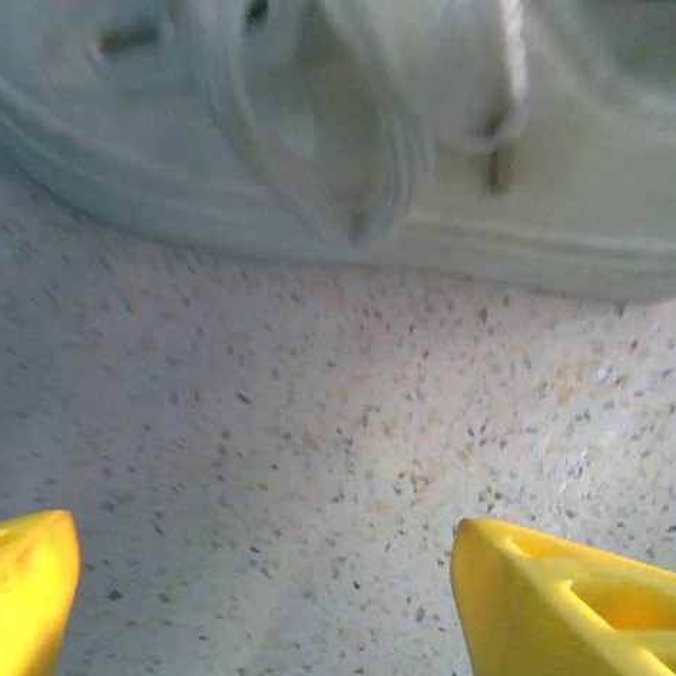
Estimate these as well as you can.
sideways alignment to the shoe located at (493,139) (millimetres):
right: 42
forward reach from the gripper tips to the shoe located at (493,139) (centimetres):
4.3
